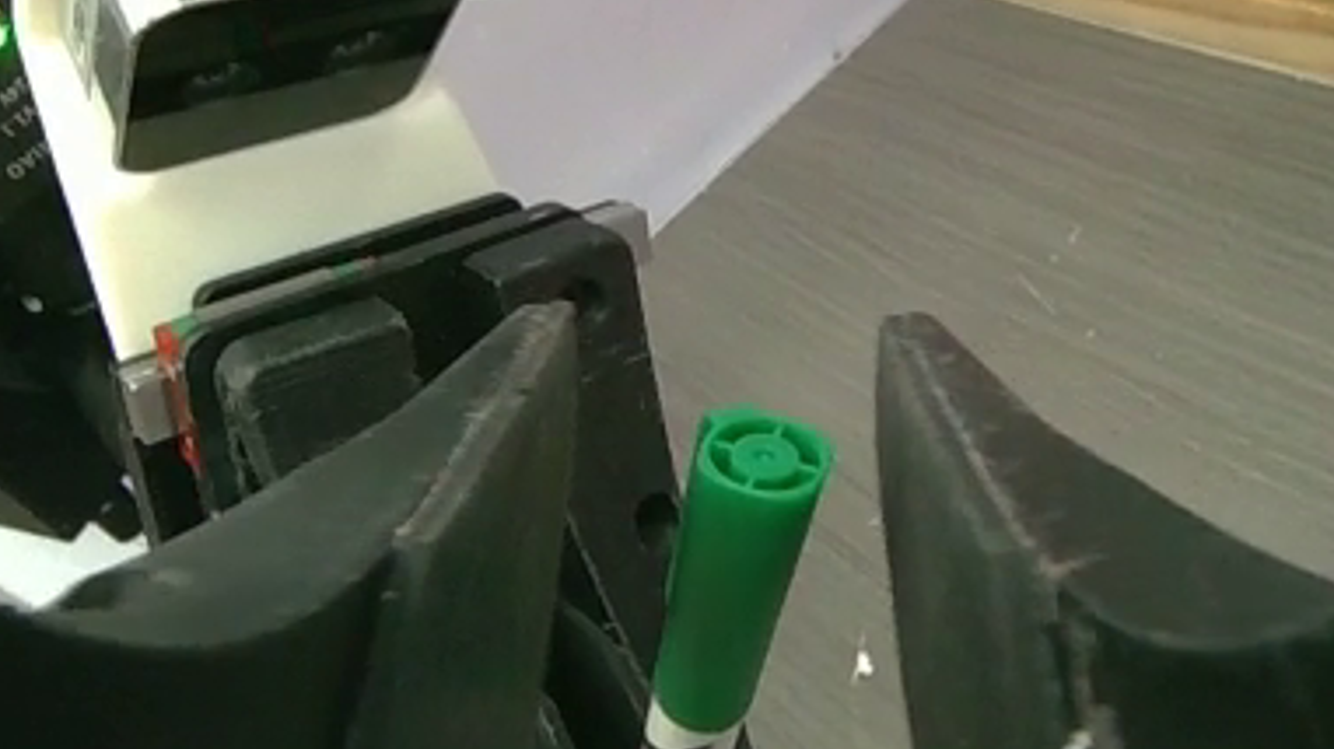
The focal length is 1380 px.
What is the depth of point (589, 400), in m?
0.189
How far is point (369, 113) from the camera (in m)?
0.198
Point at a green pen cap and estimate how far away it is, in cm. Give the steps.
Location: (754, 463)
Endpoints: (676, 552), (785, 589)
Size in the image = sqrt((785 - 676)**2 + (589 - 552)**2) = 115 px
Actual size ~ 1.1 cm
Distance = focal length * actual size / size in the image = 1380 * 1.1 / 115 = 13.2 cm
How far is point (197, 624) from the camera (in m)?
0.065
